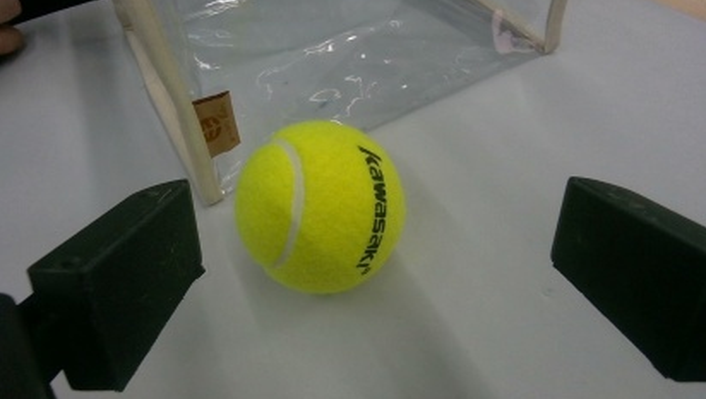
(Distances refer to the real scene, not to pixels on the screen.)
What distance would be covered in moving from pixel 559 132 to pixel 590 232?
0.509 feet

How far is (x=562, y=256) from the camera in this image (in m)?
0.090

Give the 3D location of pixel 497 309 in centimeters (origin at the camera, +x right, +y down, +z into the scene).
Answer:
(6.1, 4.6, 15.8)

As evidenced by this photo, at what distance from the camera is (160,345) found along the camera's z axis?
0.510 ft

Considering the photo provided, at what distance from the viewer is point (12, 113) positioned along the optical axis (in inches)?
9.78

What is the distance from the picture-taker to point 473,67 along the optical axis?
0.252 metres

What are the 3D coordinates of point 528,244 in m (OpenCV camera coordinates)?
(0.082, 0.021, 0.175)

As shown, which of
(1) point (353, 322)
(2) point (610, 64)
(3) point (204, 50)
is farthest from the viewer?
(3) point (204, 50)

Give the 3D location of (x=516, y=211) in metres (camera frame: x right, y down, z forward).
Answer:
(0.081, 0.006, 0.186)

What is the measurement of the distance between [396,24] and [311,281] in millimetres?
231

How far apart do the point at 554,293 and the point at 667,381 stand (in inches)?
1.81

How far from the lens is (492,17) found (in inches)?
11.23

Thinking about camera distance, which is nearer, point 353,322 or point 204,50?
point 353,322

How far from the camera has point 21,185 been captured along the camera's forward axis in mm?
210

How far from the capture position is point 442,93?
239 mm

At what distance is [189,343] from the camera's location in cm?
15.5

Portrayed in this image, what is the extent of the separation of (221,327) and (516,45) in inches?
10.26

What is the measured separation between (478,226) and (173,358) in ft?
0.486

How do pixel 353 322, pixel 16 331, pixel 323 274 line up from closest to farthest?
pixel 16 331
pixel 323 274
pixel 353 322

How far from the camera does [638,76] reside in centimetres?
23.9

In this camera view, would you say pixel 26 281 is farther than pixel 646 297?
Yes

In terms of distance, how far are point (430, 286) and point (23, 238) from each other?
207mm
